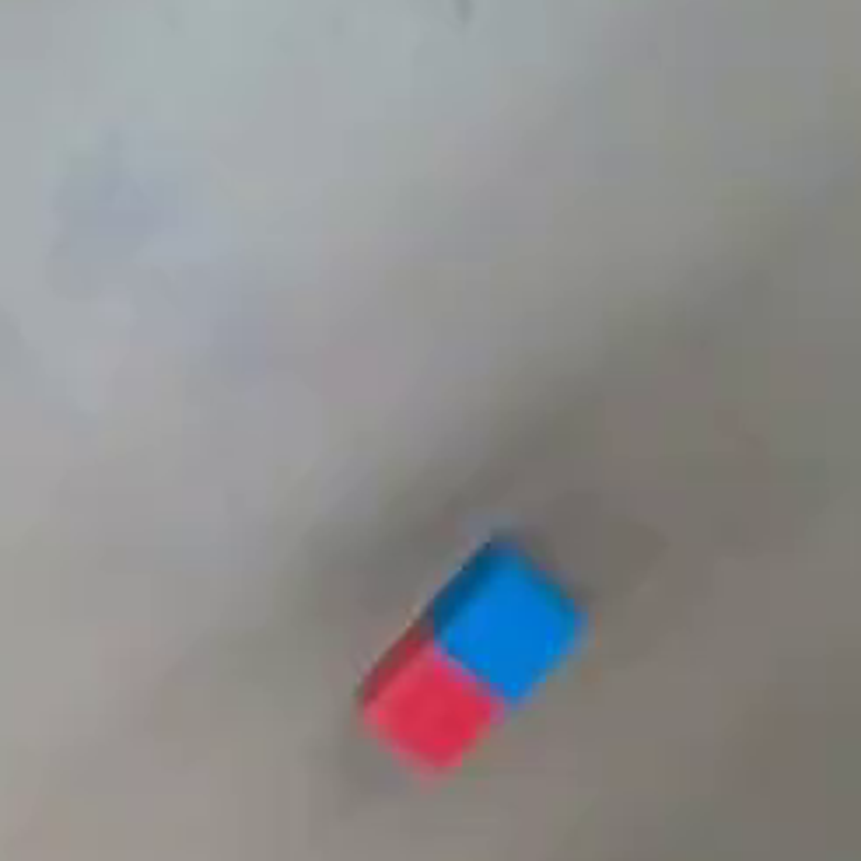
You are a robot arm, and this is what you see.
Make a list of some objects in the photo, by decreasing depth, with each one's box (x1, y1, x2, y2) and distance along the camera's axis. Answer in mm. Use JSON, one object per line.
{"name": "red cube", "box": [360, 620, 500, 770], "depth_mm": 444}
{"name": "blue cube", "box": [430, 539, 584, 704], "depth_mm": 438}

